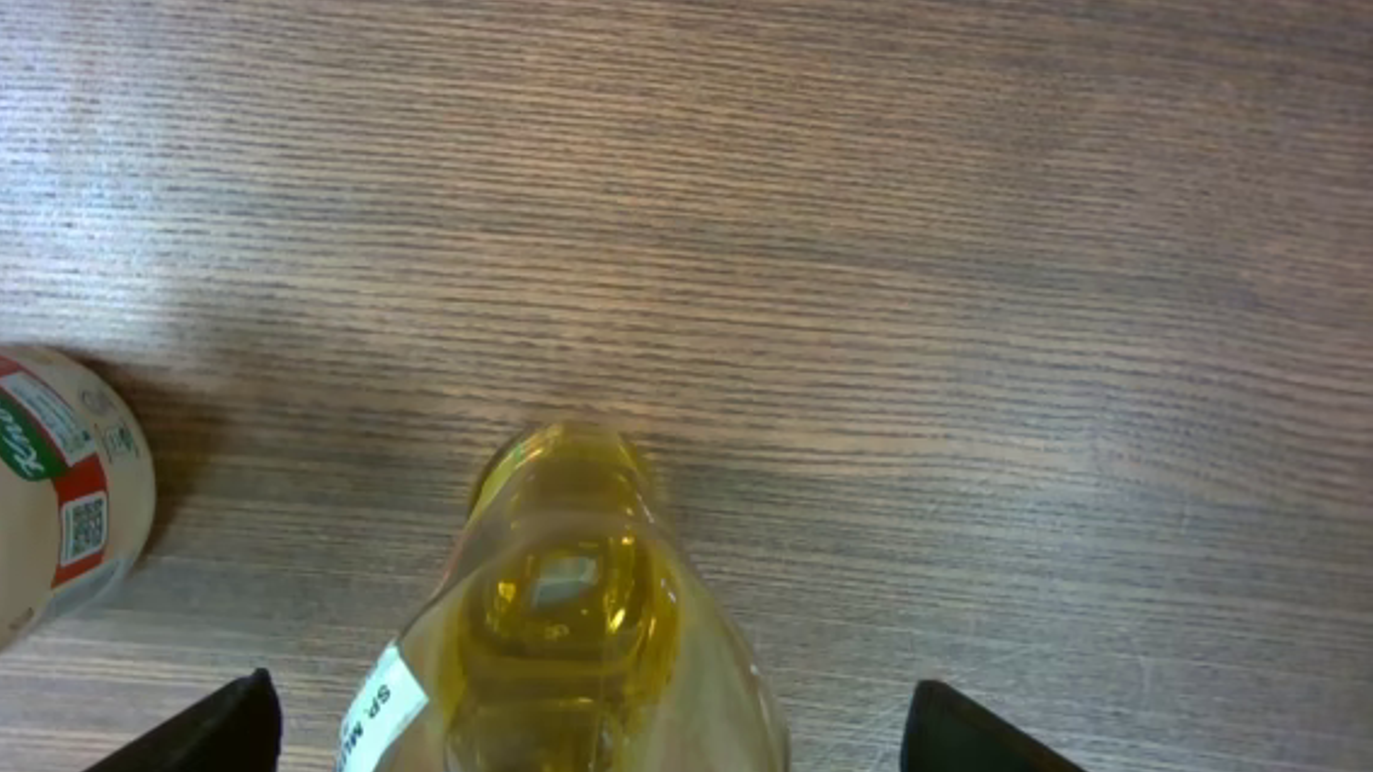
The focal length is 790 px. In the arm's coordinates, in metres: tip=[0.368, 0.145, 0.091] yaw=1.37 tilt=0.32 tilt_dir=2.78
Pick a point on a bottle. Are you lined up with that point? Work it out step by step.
Bottle: pixel (3, 492)
Going straight down, the gripper lands at: (570, 526)
Gap right in the picture ≈ -0.101 m
Gap up in the picture ≈ 0.018 m
Picture right, in the arm's axes = (cos(yaw), sin(yaw)) = (cos(1.37), sin(1.37)) = (0.199, 0.980)
Picture up, in the arm's axes = (-sin(yaw), cos(yaw)) = (-0.980, 0.199)
Move = gap right × picture right + gap up × picture up = -0.101 × (0.199, 0.980) + 0.018 × (-0.980, 0.199) = (-0.038, -0.095) m
Goal = tip + move = (0.368, 0.145) + (-0.038, -0.095) = (0.330, 0.050) m
Length of the move = √((-0.038)² + (-0.095)²) = 0.102 m
Lined up (within 0.02 m)? 0.102 ≥ 0.02, so no
